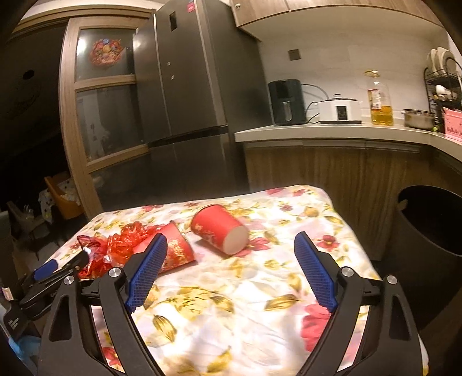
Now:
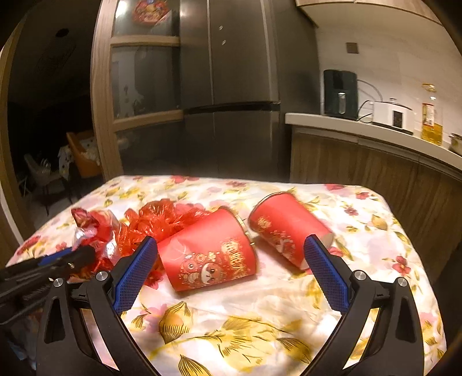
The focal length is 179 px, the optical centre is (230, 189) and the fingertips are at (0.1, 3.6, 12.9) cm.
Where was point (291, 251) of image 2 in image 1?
[215, 241]
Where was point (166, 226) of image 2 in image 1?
[138, 237]
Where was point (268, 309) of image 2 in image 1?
[204, 281]
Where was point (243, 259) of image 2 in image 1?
[183, 250]
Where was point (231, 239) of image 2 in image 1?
[173, 238]
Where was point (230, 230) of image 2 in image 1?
[173, 233]
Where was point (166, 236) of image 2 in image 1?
[138, 243]
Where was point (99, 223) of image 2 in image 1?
[100, 243]
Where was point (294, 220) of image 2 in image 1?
[218, 221]
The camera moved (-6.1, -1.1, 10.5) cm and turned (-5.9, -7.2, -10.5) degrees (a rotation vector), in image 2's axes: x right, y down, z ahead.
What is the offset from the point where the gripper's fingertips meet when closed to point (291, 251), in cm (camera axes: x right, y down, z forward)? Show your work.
In image 1: (215, 241)
Lens distortion: too large to triangulate
Estimated depth ≈ 16.1 cm
Right of the camera ≈ 6.0 cm
Down from the camera ≈ 6.1 cm
From the fingertips = (right, down, depth) - fingertips = (6.0, 6.1, 16.1) - (0.1, 3.6, 12.9) = (5.9, 2.5, 3.2) cm
Between the fingers? no
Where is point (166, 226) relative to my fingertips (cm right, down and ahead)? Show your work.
In image 1: (138, 237)
Lens distortion: too large to triangulate
Estimated depth ≈ 17.7 cm
Right of the camera ≈ -6.7 cm
Down from the camera ≈ 4.0 cm
From the fingertips = (right, down, depth) - fingertips = (-6.7, 4.0, 17.7) - (0.1, 3.6, 12.9) = (-6.8, 0.4, 4.8) cm
Between the fingers? no
